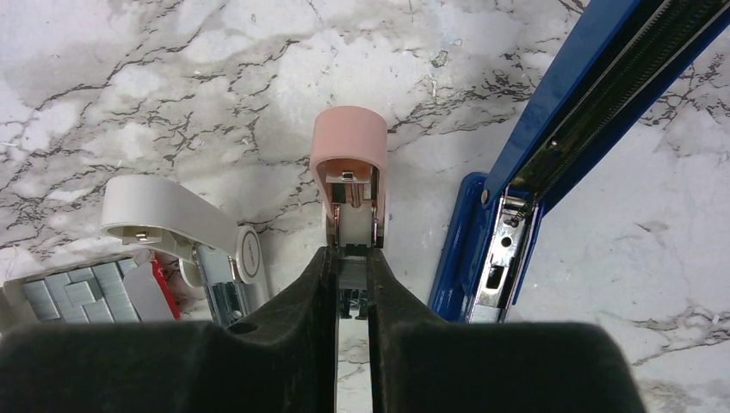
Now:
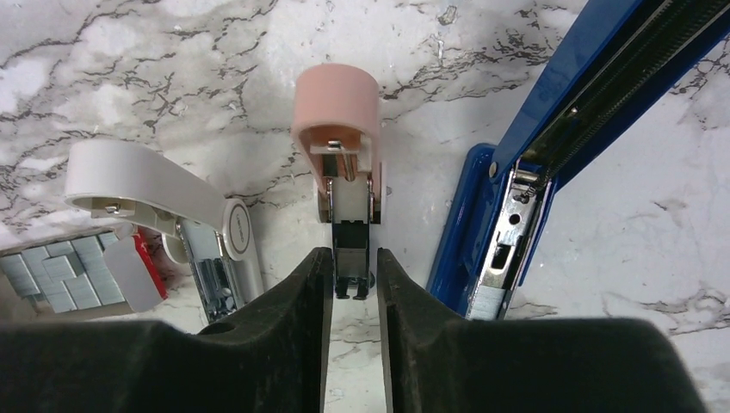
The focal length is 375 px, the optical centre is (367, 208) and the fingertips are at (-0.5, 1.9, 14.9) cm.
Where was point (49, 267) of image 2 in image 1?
[70, 292]
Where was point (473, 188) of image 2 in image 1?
[467, 214]
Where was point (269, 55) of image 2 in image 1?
[279, 95]
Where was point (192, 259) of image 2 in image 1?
[206, 283]
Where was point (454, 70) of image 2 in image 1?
[447, 107]
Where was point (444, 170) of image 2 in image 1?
[440, 197]
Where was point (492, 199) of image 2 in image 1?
[485, 223]
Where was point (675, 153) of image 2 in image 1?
[653, 179]
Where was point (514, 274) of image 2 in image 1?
[508, 293]
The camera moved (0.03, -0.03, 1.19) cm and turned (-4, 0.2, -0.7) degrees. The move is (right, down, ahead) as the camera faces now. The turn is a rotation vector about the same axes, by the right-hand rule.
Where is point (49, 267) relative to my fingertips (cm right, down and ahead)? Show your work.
In image 1: (70, 292)
Lens distortion: small
Without the rotation = (70, 292) rotated by (4, -0.2, 0.7) degrees = (71, 261)
Shift in x = 71 − 49 = 22 px
Pixels from centre = 71 − 367 = -296 px
Depth = (focal length × move right − pixels from centre × move ahead) ÷ shift = (375 × 0.03 − (-296) × 1.19) ÷ 22 = (11.25 − (-352.24)) ÷ 22 = 363.49 ÷ 22 = 16.5 cm
Right of the camera ≈ -14.2 cm
Down from the camera ≈ 2.6 cm
From the fingertips = (right, down, depth) − fingertips = (-14.2, 2.6, 16.5) − (-0.5, 1.9, 14.9) = (-13.7, 0.7, 1.6) cm
Would the fingertips close on that exact spot? no
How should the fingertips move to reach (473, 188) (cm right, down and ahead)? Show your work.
In image 1: (467, 214)
Lens distortion: small
Without the rotation = (467, 214) rotated by (4, -0.2, 0.7) degrees = (466, 189)
Shift in x = 466 − 473 = -7 px, too small to triangulate
Depth by eye ≈ 15.2 cm
Right of the camera = (x − centre x) × depth ÷ focal length = (473 − 367) × 15.2 ÷ 375 = 4.3 cm
Down from the camera = (y − centre y) × depth ÷ focal length = (188 − 208) × 15.2 ÷ 375 = -0.8 cm
From the fingertips = (right, down, depth) − fingertips = (4.3, -0.8, 15.2) − (-0.5, 1.9, 14.9) = (4.8, -2.7, 0.3) cm
Would the fingertips close on that exact spot? no
